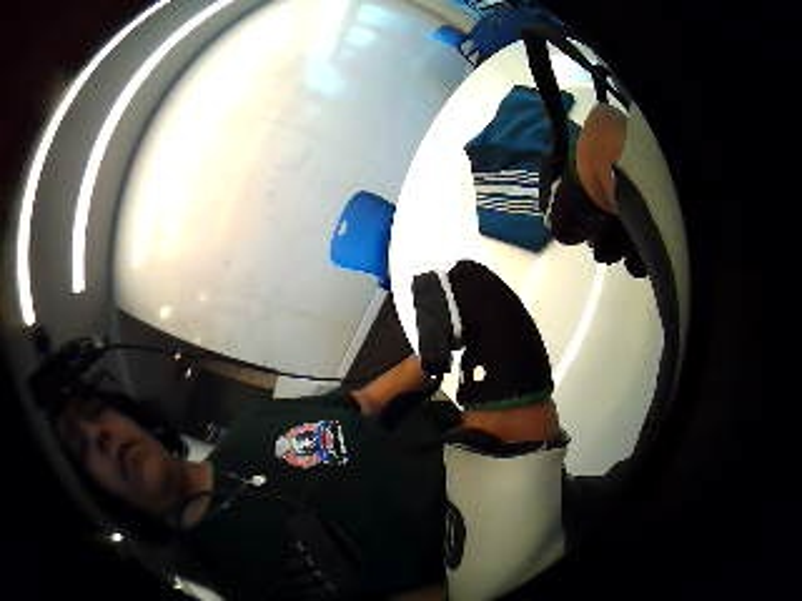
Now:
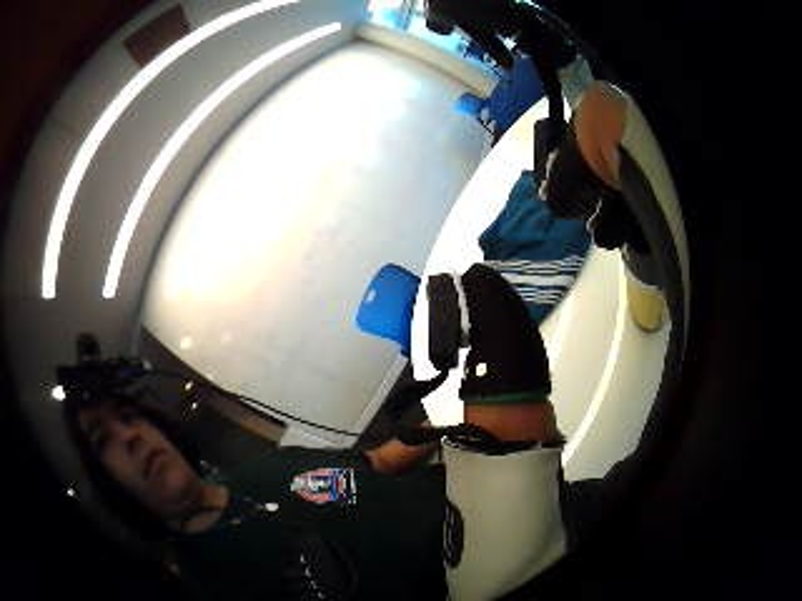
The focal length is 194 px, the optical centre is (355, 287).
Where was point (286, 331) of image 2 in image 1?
[260, 278]
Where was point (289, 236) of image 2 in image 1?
[248, 175]
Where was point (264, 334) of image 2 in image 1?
[237, 285]
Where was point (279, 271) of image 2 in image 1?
[242, 215]
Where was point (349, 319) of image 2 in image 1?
[323, 255]
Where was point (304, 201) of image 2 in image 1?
[261, 134]
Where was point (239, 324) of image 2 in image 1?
[210, 280]
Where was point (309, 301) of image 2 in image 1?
[279, 243]
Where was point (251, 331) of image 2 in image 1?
[224, 285]
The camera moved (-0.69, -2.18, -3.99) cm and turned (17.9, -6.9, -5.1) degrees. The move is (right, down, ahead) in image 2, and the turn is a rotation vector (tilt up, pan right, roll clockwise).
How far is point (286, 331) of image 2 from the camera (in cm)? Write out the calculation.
Same point in image 1: (260, 278)
Lens distortion: small
Without the rotation = (260, 278) rotated by (-17.9, 6.9, 5.1) degrees = (284, 331)
Disparity in x = 284 - 286 = -2 px, too small to triangulate
Estimated depth ~ 87.5 cm
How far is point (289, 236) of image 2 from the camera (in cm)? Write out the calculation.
Same point in image 1: (248, 175)
Lens distortion: too large to triangulate
Estimated depth ~ 81.2 cm
